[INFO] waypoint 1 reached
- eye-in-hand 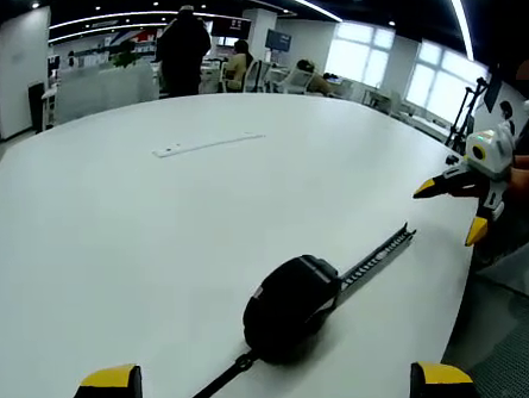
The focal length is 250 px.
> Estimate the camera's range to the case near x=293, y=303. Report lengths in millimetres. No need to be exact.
Roughly 163 mm.
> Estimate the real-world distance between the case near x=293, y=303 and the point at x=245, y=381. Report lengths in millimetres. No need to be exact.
Roughly 88 mm.
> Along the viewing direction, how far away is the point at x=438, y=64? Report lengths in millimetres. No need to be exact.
Roughly 3869 mm.
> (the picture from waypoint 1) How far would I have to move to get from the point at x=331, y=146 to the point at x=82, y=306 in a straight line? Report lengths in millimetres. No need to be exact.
Roughly 690 mm.
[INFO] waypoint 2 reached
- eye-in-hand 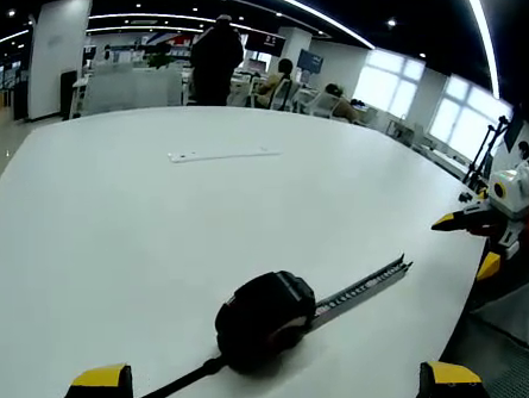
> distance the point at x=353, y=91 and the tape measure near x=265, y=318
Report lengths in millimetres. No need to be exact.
Roughly 6788 mm.
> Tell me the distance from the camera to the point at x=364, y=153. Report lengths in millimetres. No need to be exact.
Roughly 999 mm.
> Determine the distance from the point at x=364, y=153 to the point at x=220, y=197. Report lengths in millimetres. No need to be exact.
Roughly 773 mm.
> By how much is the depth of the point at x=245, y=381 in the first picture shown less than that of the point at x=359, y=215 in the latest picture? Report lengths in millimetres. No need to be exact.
323 mm.
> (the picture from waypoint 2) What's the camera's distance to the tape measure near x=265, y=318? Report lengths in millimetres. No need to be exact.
Roughly 163 mm.
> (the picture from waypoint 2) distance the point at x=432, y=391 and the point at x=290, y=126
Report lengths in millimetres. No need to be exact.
Roughly 1093 mm.
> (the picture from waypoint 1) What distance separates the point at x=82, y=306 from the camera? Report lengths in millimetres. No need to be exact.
Roughly 199 mm.
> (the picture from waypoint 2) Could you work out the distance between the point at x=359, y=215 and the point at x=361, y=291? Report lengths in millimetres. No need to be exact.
Roughly 229 mm.
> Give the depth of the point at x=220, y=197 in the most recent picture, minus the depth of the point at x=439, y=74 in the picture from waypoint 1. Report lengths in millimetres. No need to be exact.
-3480 mm.
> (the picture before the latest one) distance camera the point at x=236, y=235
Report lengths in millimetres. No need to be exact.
Roughly 326 mm.
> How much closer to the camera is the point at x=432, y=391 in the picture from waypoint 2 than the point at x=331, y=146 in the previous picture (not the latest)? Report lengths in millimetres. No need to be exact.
653 mm.
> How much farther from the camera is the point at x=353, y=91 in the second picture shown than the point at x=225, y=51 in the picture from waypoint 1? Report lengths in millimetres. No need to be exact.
2156 mm.
